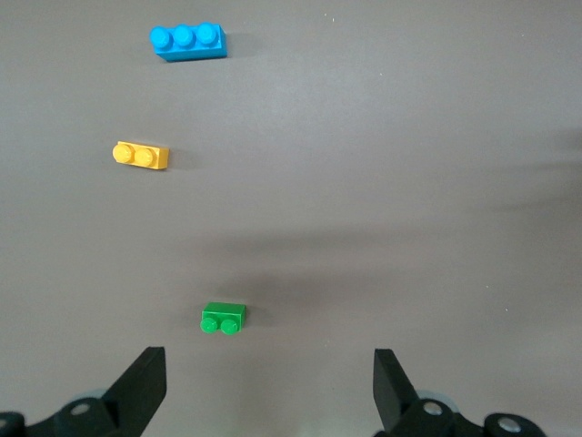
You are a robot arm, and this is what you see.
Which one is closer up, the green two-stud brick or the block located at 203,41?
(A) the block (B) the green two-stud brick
A
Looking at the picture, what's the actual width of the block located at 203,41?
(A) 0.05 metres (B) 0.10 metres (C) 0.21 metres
A
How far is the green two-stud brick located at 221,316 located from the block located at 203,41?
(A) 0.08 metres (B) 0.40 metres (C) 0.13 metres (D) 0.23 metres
B
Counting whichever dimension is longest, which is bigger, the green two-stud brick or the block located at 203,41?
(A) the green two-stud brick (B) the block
B
